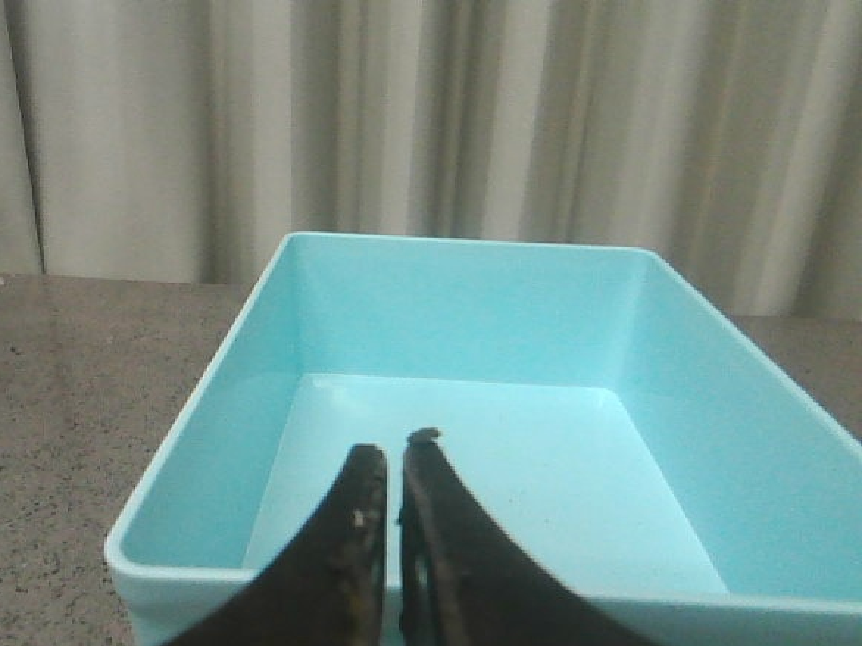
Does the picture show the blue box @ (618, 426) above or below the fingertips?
Above.
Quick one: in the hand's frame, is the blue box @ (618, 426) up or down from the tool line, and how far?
14.7 centimetres down.
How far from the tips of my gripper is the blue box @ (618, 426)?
36.7 centimetres.
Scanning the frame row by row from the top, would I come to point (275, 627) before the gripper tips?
No.
